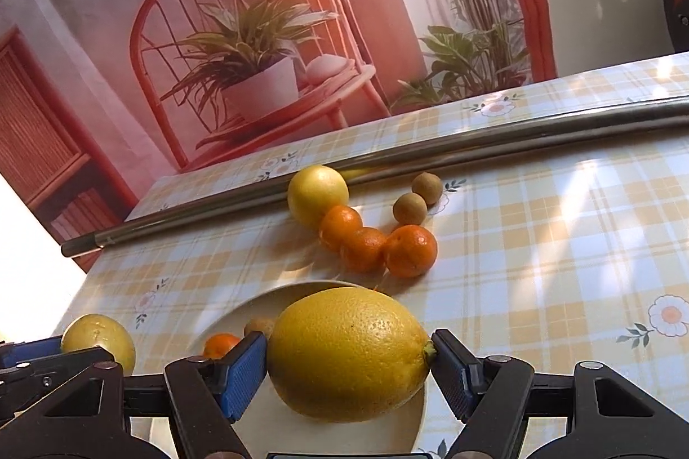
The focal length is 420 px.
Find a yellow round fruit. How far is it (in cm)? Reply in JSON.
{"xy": [347, 353], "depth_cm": 11.7}
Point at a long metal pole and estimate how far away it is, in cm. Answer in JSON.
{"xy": [636, 117], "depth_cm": 29.7}
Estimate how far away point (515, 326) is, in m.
0.243
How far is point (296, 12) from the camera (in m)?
0.679
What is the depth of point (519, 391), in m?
0.078
